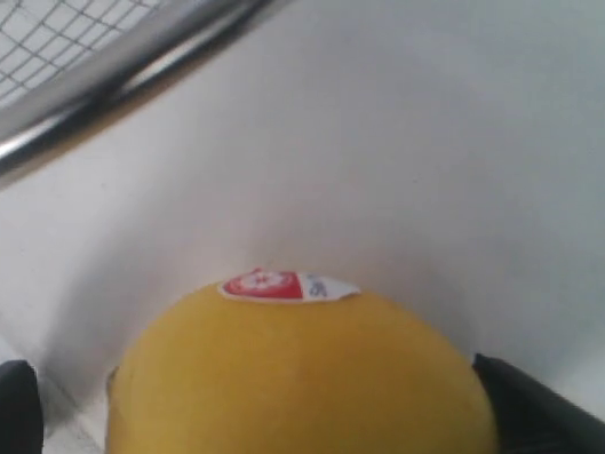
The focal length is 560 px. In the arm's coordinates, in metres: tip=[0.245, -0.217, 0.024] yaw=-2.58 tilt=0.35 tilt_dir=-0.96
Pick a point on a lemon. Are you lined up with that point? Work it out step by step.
Lemon: at (328, 423)
Spot straight below the gripper: (254, 398)
Gap right in the image ≈ 0.009 m
Gap up in the image ≈ 0.009 m (measured in the arm's xy plane; from this camera angle, the point appears below the landing spot)
Image right, in the arm's axes = (cos(yaw), sin(yaw)) = (cos(-2.58), sin(-2.58)) = (-0.846, -0.533)
Image up, in the arm's axes = (-sin(yaw), cos(yaw)) = (0.533, -0.846)
Move = gap right × image right + gap up × image up = 0.009 × (-0.846, -0.533) + 0.009 × (0.533, -0.846) = (-0.003, -0.012) m
New position = tip + move = (0.245, -0.217) + (-0.003, -0.012) = (0.242, -0.229) m
Distance to move = √((-0.003)² + (-0.012)²) = 0.012 m
Lined up (within 0.02 m)? 0.012 < 0.02, so yes
